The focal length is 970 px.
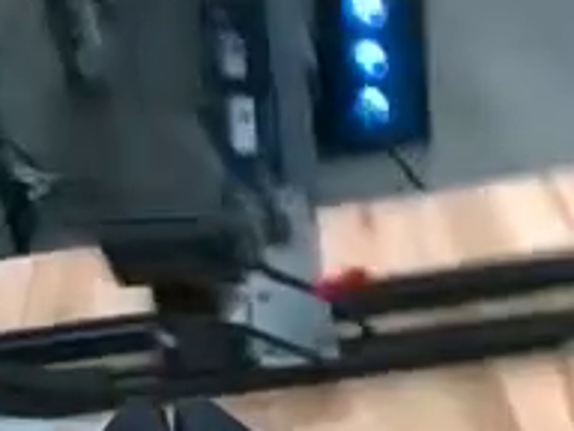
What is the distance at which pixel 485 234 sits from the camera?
69.4 cm

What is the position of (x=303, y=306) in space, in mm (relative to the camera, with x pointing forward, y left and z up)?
(614, -8, -57)

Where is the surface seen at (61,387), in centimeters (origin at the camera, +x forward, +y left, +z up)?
(59.7, 14.4, -10.9)

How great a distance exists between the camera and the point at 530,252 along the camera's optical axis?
0.660 m

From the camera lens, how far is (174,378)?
1.996 feet

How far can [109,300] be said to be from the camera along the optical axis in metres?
0.686

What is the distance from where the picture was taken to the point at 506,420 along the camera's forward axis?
57.4 centimetres

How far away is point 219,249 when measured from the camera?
0.543m

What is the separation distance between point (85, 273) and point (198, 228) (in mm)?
213

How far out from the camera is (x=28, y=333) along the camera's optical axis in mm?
656

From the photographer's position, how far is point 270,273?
62.5 cm

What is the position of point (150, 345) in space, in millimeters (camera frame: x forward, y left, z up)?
(631, 91, -86)

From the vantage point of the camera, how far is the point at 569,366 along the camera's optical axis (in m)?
0.602
